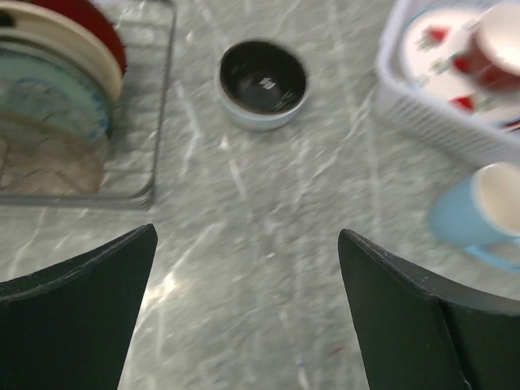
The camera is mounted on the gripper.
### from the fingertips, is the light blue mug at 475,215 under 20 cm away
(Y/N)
N

